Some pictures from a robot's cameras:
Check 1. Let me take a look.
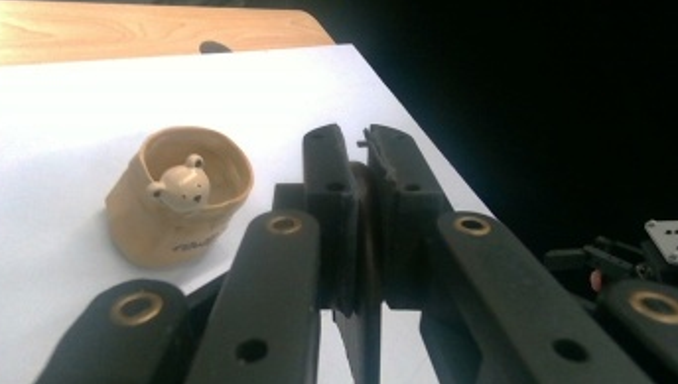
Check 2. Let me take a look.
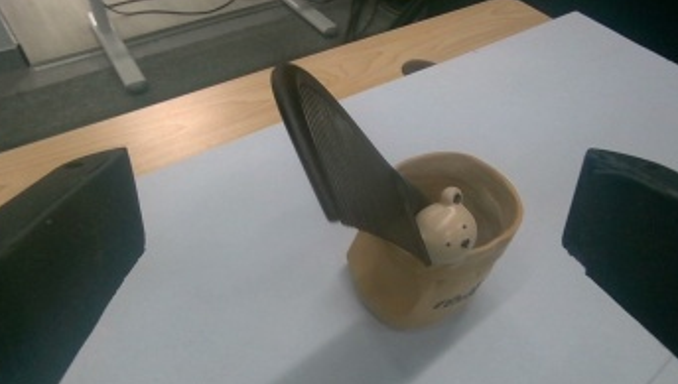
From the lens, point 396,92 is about 40.8cm away.
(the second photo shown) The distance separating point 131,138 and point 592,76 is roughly 46.2cm.
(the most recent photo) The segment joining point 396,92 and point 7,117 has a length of 124.6cm.
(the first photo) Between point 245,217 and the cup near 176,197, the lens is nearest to the cup near 176,197.
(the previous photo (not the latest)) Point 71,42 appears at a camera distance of 39.7cm.
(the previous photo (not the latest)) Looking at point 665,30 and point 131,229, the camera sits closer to point 131,229.
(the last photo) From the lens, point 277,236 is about 28.8cm away.
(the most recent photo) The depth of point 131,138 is 35.9cm.
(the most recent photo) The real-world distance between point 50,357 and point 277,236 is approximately 22.8cm.
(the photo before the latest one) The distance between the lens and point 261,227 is 8.0cm.
